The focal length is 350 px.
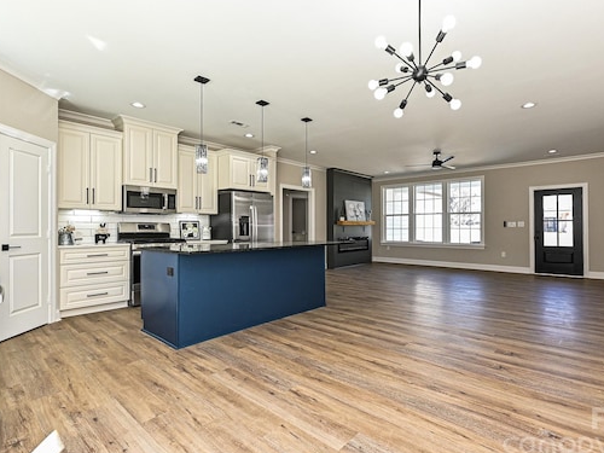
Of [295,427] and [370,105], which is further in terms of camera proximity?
[370,105]

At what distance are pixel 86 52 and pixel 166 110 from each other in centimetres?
147

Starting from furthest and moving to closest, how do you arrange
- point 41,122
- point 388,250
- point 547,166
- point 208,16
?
point 388,250 → point 547,166 → point 41,122 → point 208,16

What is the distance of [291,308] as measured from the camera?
4.33m

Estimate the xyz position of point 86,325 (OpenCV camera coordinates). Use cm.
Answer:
(-239, 111, 412)

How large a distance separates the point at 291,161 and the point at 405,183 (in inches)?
150

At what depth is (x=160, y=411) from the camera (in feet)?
7.19

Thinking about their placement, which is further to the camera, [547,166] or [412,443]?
[547,166]

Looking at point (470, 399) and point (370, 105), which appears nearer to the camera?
point (470, 399)

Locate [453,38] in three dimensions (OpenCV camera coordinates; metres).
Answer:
(1.24, -1.54, 2.71)

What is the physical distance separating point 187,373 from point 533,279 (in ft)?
22.7

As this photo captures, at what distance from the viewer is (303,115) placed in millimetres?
4762

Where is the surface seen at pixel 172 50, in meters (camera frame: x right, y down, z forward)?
(-1.12, -1.54, 3.10)

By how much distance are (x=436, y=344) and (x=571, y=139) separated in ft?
16.2

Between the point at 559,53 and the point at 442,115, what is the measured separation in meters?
1.75

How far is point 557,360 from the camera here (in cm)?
268

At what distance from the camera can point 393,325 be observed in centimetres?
379

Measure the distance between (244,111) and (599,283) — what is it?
7.10 m

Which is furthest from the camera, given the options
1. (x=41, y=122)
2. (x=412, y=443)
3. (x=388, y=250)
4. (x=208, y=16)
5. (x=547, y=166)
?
(x=388, y=250)

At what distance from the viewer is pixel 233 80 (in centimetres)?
370

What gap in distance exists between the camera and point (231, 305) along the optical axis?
369 cm

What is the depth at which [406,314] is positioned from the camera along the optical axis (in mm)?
4228

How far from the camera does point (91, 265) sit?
4.60 metres
